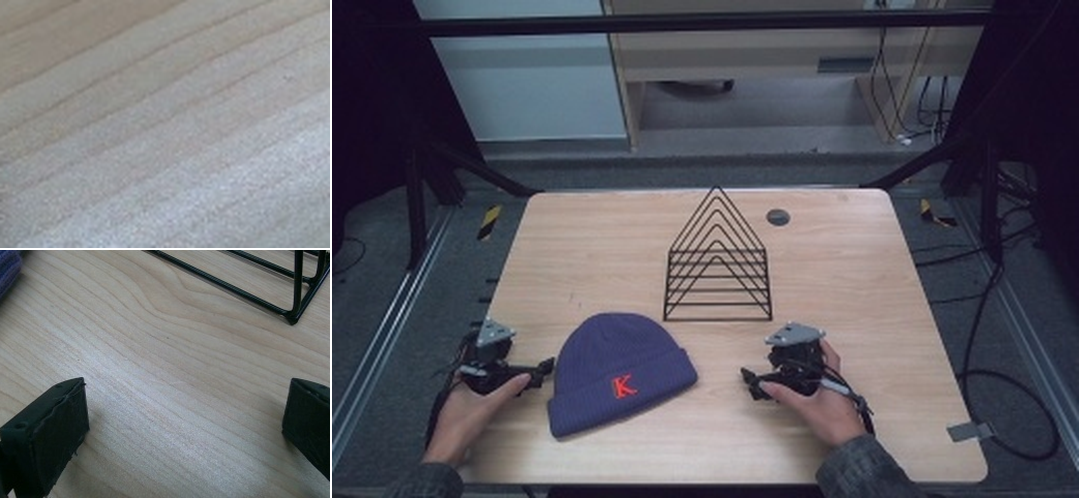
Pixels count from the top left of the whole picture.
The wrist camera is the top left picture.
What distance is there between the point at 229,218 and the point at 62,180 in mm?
31

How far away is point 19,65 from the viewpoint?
11.1cm

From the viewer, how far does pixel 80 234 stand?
9.8 centimetres

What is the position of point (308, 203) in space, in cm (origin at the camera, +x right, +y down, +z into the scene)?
(2.5, 1.4, 10.1)

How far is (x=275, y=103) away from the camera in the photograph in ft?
0.357

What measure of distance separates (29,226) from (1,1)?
49mm

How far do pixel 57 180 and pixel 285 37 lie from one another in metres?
0.054

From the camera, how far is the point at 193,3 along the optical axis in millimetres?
118

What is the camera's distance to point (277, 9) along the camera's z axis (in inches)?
4.63

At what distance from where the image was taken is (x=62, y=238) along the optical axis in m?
0.098

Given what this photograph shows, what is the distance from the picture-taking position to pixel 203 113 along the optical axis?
0.108 meters

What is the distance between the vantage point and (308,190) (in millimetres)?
102

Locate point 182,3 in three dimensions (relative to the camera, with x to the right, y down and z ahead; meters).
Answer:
(0.004, -0.026, 0.117)

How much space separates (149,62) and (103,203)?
30 mm

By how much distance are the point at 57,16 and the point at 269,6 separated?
45 mm

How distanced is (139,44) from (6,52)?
0.089ft

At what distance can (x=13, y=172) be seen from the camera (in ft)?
0.335

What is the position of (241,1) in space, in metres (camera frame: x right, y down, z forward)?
(0.016, -0.026, 0.118)
